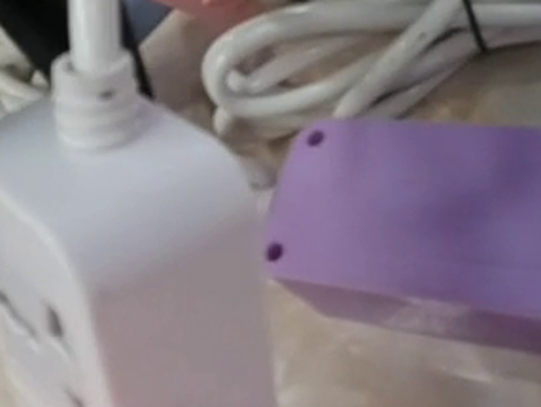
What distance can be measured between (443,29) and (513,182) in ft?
0.19

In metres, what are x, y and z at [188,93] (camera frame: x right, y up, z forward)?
(-0.030, 0.041, 0.356)

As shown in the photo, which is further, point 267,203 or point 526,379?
point 267,203

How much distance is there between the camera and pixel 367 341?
0.890 feet

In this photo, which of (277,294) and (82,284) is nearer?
(82,284)

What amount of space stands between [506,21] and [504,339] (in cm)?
9.1

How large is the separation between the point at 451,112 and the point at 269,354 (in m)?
0.16

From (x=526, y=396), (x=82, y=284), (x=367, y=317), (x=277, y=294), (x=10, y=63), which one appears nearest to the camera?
(x=82, y=284)

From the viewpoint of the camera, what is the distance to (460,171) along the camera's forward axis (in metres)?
0.25

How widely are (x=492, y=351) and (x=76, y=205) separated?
0.15 meters

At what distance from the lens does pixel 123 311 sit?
131 mm

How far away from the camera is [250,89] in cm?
29.1

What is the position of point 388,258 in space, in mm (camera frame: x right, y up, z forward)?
(30, -14, 245)

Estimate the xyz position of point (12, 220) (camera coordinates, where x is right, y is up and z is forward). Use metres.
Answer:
(-0.037, -0.002, 0.135)

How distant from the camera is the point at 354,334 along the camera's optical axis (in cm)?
27.5

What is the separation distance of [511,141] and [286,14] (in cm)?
7.7

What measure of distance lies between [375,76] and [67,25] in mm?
118

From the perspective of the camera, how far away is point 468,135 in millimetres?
251

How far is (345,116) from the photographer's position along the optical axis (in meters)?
0.28

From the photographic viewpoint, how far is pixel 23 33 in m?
0.18

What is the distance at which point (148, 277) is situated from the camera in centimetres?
13.1

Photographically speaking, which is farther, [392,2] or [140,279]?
[392,2]

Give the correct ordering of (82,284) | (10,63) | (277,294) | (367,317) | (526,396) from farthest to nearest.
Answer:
(10,63) → (277,294) → (367,317) → (526,396) → (82,284)
